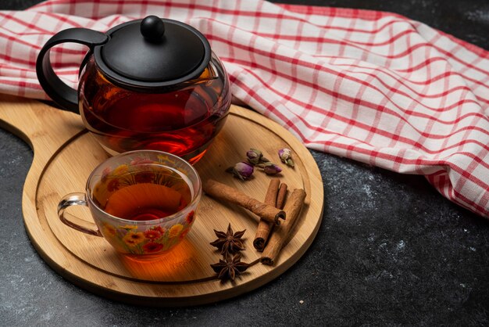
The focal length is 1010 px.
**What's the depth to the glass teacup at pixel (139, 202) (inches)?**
33.9

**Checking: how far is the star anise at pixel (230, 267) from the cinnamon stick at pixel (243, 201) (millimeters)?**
74

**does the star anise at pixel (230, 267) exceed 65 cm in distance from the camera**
yes

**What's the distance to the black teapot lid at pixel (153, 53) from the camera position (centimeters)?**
85.7

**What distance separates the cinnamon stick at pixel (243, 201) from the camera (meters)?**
0.899

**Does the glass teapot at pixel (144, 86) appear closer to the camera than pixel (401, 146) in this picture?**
yes

